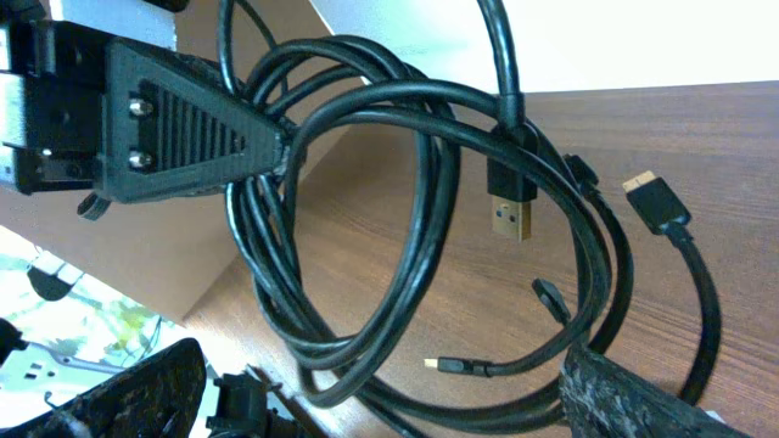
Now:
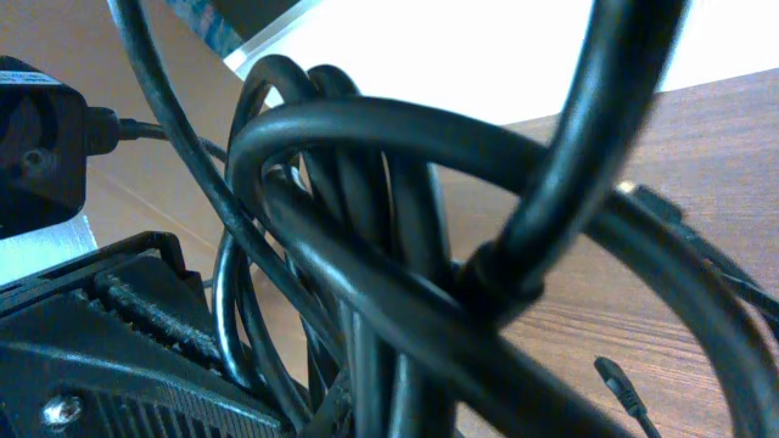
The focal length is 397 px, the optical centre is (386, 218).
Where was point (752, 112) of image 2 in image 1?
out of view
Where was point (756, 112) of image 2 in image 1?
out of view
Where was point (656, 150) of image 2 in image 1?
[746, 144]
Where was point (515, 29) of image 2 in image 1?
out of view
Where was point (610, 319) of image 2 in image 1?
[650, 308]
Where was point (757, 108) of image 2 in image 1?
out of view
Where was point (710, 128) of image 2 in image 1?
out of view
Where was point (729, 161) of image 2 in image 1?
out of view
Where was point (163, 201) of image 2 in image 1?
hidden
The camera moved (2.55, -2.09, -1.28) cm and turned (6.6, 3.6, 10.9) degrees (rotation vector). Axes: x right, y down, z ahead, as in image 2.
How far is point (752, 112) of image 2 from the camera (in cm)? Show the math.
In image 1: out of view, so can't triangulate
Depth ≈ 50.5 cm
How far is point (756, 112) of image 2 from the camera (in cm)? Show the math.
In image 1: out of view, so can't triangulate
Depth ≈ 50.1 cm
